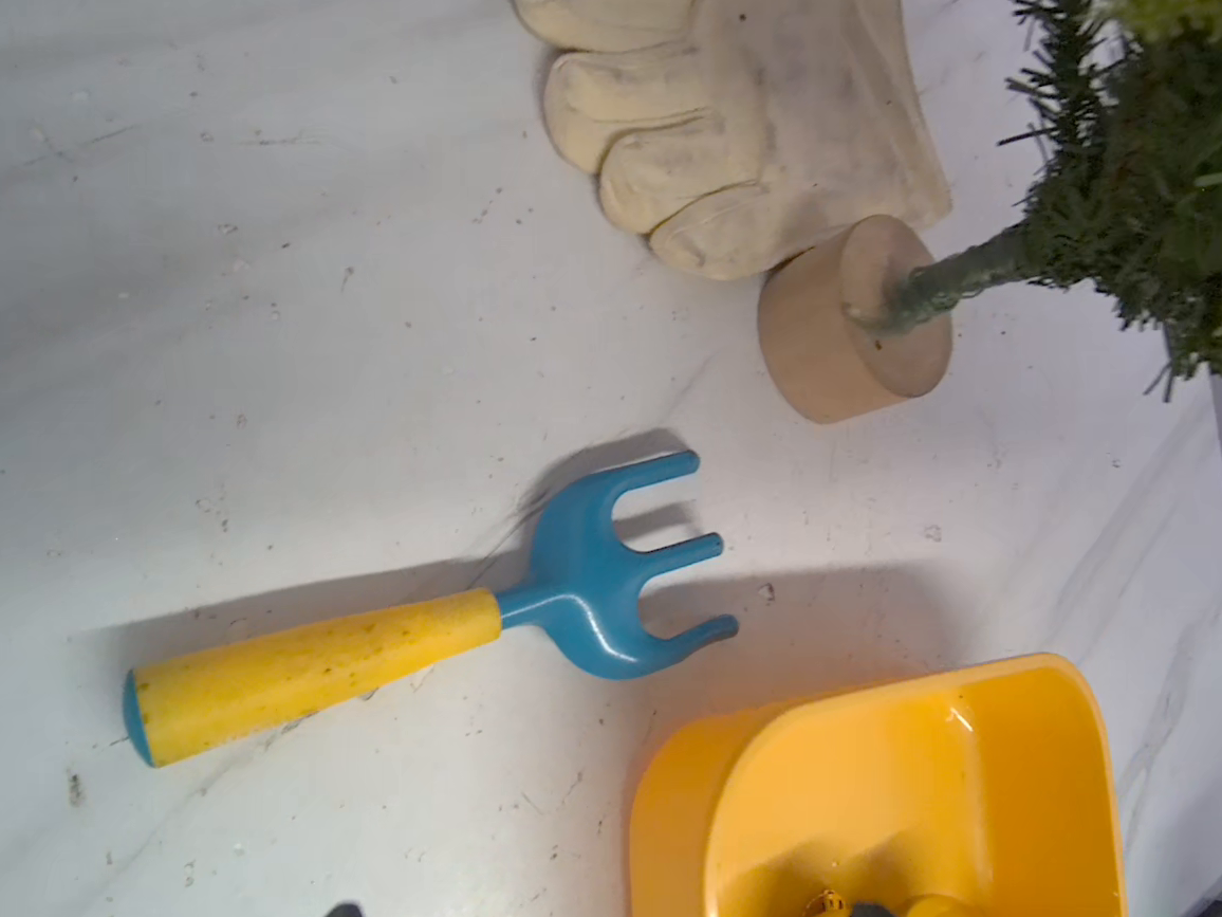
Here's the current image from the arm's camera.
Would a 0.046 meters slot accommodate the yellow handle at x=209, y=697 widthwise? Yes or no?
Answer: Yes
